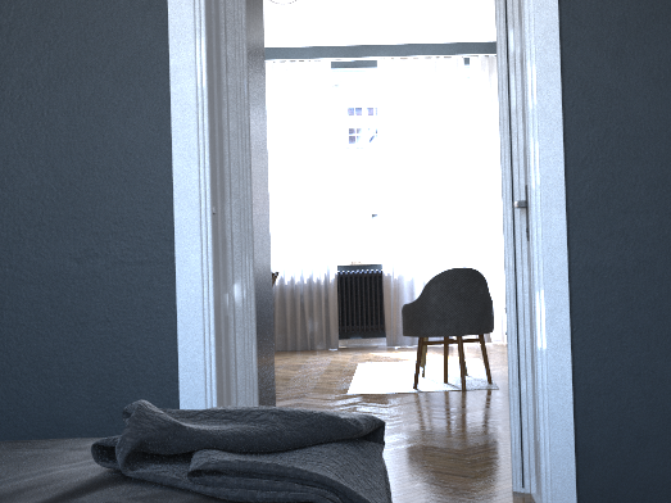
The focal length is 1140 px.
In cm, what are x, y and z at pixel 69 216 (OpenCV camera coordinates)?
(-79, -11, 351)

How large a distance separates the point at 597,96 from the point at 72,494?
7.33 feet

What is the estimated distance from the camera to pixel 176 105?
346cm

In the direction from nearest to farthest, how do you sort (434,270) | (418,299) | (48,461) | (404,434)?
(48,461)
(404,434)
(418,299)
(434,270)

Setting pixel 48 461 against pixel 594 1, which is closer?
pixel 48 461

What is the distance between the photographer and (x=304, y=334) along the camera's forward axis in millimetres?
10991

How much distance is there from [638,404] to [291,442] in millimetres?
1696

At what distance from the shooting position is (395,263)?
10.9 m

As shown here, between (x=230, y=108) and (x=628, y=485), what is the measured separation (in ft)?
6.73

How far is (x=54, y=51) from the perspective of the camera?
351 cm

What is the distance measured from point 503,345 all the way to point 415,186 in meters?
1.74

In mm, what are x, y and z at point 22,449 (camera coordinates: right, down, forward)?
(-559, 356, 2131)

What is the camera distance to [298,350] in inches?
432

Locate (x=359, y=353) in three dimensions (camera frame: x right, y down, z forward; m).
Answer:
(0.23, 0.93, 10.43)

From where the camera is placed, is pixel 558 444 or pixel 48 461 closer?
pixel 48 461

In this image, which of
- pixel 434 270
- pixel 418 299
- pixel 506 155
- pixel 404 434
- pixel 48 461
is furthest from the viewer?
pixel 434 270

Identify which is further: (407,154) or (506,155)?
(407,154)

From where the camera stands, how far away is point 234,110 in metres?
4.39

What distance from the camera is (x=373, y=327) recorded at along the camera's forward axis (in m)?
11.0

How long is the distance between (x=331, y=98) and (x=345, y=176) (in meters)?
0.83

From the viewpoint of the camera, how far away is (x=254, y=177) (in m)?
5.05

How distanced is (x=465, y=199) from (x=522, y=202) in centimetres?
681

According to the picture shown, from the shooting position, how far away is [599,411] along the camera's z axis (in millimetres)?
3412
